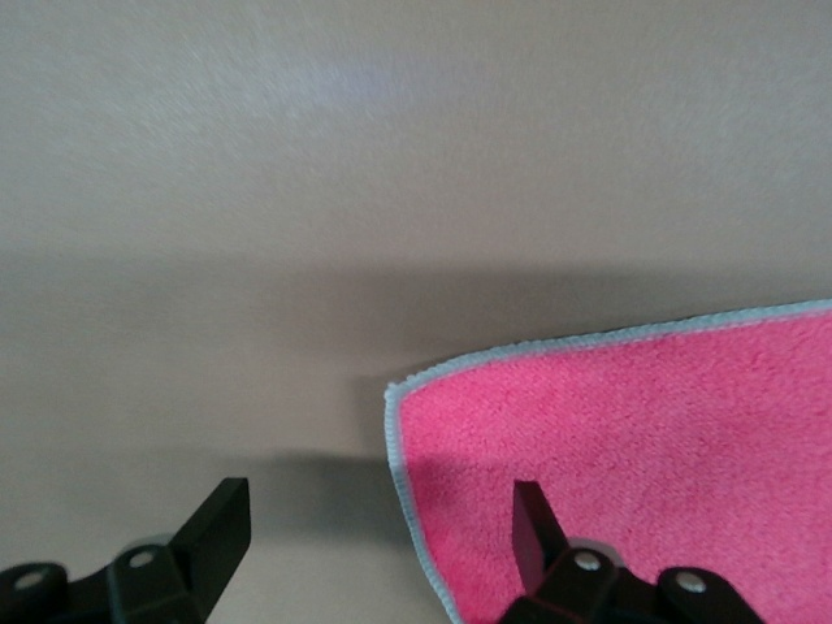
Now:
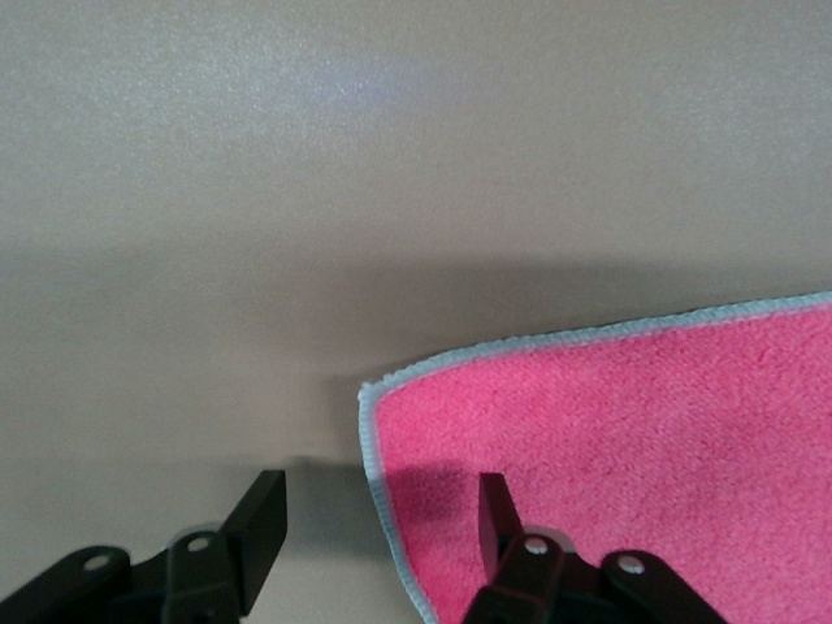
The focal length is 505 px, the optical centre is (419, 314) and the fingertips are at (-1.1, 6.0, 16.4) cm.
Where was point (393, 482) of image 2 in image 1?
[414, 475]
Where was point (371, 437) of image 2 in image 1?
[395, 433]
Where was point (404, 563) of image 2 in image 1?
[424, 550]
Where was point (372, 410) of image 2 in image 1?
[396, 408]
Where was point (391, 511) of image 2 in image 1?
[412, 502]
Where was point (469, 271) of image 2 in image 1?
[485, 280]
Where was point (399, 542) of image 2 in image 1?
[419, 531]
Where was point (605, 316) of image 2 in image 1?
[610, 322]
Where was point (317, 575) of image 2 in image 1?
[342, 561]
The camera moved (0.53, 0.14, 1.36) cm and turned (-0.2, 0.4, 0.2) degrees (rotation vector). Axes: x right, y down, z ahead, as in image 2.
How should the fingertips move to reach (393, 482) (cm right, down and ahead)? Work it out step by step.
In image 1: (414, 475)
Lens distortion: small
With the camera's turn undone = (414, 475) rotated by (0.2, -0.4, -0.2) degrees = (411, 473)
Disparity in x = 411 - 393 = 18 px
Pixels from centre = 411 - 419 = -8 px
Depth = (focal length * move right - pixels from centre * move ahead) / disparity = (505 * 0.53 - (-8) * 1.36) / 18 = (267.65 - (-10.88)) / 18 = 278.53 / 18 = 15.5 cm
Right of the camera = (x - centre x) * depth / focal length = (393 - 419) * 15.5 / 505 = -0.8 cm
Down from the camera = (y - centre y) * depth / focal length = (482 - 314) * 15.5 / 505 = 5.2 cm
Offset = (right, down, depth) - fingertips = (-0.8, 5.2, 15.5) - (-1.1, 6.0, 16.4) = (0.3, -0.8, -0.9) cm
Is that point where the fingertips would close? yes
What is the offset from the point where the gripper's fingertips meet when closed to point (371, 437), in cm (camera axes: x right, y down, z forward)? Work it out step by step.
In image 1: (395, 433)
Lens distortion: small
With the camera's turn undone = (395, 433) rotated by (0.2, -0.4, -0.2) degrees = (392, 431)
Disparity in x = 392 - 371 = 21 px
Pixels from centre = 392 - 419 = -27 px
Depth = (focal length * move right - pixels from centre * move ahead) / disparity = (505 * 0.53 - (-27) * 1.36) / 21 = (267.65 - (-36.72)) / 21 = 304.37 / 21 = 14.5 cm
Right of the camera = (x - centre x) * depth / focal length = (371 - 419) * 14.5 / 505 = -1.4 cm
Down from the camera = (y - centre y) * depth / focal length = (437 - 314) * 14.5 / 505 = 3.5 cm
Offset = (right, down, depth) - fingertips = (-1.4, 3.5, 14.5) - (-1.1, 6.0, 16.4) = (-0.3, -2.5, -1.9) cm
Is that point where the fingertips would close? no
